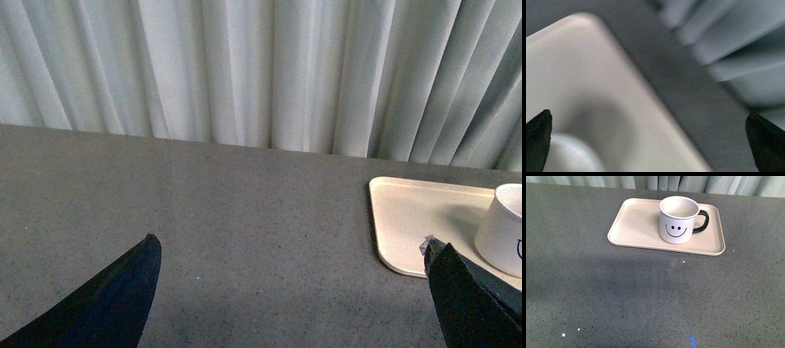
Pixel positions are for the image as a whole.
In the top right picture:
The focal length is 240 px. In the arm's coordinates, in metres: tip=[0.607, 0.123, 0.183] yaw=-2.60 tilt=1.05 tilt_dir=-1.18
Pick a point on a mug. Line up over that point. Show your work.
Mug: pixel (579, 169)
Going straight down, the gripper lands at: (591, 166)
Offset right in the image ≈ -0.014 m
Offset up in the image ≈ -0.003 m
Image right, in the arm's axes = (cos(yaw), sin(yaw)) = (cos(-2.60), sin(-2.60)) = (-0.857, -0.516)
Image up, in the arm's axes = (-sin(yaw), cos(yaw)) = (0.516, -0.857)
Move = offset right × image right + offset up × image up = -0.014 × (-0.857, -0.516) + (-0.003) × (0.516, -0.857) = (0.010, 0.010) m
Goal = tip + move = (0.607, 0.123) + (0.010, 0.010) = (0.617, 0.133) m
Length of the move = √(0.010² + 0.010²) = 0.014 m
Lined up already (within 0.02 m)? 0.014 < 0.02, so yes
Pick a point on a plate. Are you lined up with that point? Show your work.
Plate: pixel (558, 73)
Going straight down, the gripper lands at: (591, 166)
Offset right in the image ≈ -0.054 m
Offset up in the image ≈ 0.108 m
Image right, in the arm's axes = (cos(yaw), sin(yaw)) = (cos(-2.60), sin(-2.60)) = (-0.857, -0.516)
Image up, in the arm's axes = (-sin(yaw), cos(yaw)) = (0.516, -0.857)
Move = offset right × image right + offset up × image up = -0.054 × (-0.857, -0.516) + 0.108 × (0.516, -0.857) = (0.102, -0.065) m
Goal = tip + move = (0.607, 0.123) + (0.102, -0.065) = (0.709, 0.058) m
Length of the move = √(0.102² + (-0.065)²) = 0.121 m
Lined up (within 0.02 m)? 0.121 ≥ 0.02, so no
